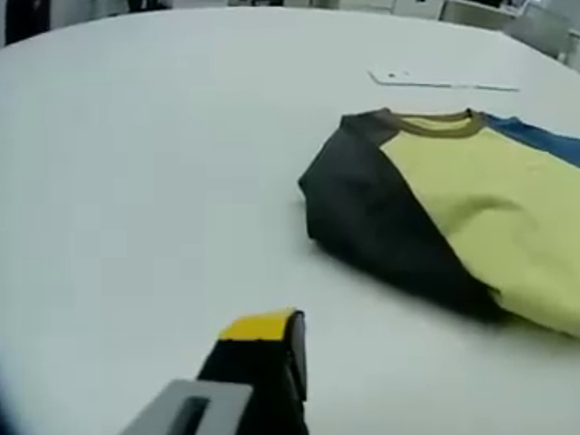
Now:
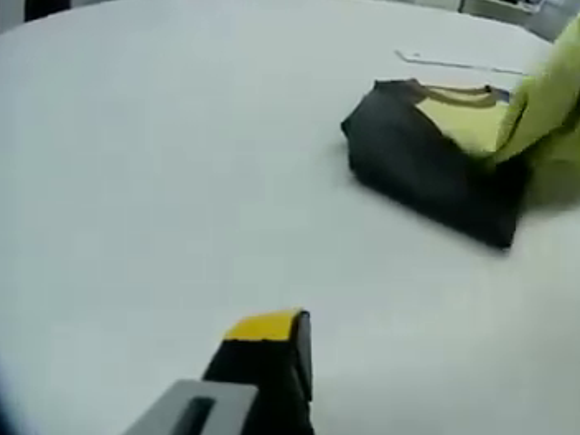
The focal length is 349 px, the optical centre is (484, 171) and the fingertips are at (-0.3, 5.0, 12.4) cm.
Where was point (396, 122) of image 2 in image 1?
[360, 174]
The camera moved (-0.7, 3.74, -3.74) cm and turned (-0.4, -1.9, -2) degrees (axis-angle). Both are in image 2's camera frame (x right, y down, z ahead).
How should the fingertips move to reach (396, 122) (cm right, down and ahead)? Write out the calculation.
In image 1: (360, 174)
Lens distortion: small
With the camera's turn undone = (360, 174) rotated by (0.4, 1.9, 2) degrees = (373, 167)
Disparity in y = 167 - 122 = 45 px
Pixels from centre = 167 - 171 = -4 px
Depth = (focal length · move down - pixels from centre · move ahead) / disparity = (349 · 3.74 - (-4) · (-3.74)) / 45 = (1305.26 - 14.96) / 45 = 1290.3 / 45 = 28.7 cm
Right of the camera ≈ -7.4 cm
Down from the camera ≈ -4.1 cm
Offset = (right, down, depth) - fingertips = (-7.4, -4.1, 28.7) - (-0.3, 5.0, 12.4) = (-7.1, -9.1, 16.3) cm
Would closing now pinch that exact spot? no
